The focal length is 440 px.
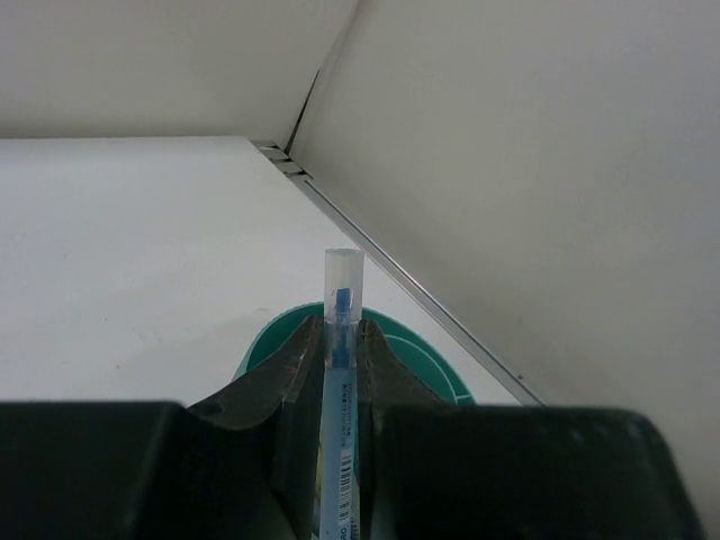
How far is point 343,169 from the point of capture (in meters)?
0.63

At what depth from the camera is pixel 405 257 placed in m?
0.61

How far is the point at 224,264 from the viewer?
382mm

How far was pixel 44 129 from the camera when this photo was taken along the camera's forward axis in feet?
1.26

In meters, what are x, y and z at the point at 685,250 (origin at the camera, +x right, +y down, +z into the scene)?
(0.335, -0.027, 0.441)

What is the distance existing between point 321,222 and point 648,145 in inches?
13.68

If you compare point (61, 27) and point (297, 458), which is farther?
point (61, 27)

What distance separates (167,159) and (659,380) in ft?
1.92

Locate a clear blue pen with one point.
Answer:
[342,295]

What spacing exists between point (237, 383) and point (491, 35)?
1.692ft

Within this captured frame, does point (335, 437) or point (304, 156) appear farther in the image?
point (304, 156)

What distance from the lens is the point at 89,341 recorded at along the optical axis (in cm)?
27.4

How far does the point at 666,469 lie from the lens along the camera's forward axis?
31mm

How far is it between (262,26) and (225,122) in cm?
11.9

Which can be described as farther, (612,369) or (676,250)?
(612,369)

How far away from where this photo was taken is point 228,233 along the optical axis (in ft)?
1.36

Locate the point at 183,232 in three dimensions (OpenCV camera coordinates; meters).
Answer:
(-0.151, -0.039, 0.385)

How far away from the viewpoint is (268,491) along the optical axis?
2.38 inches
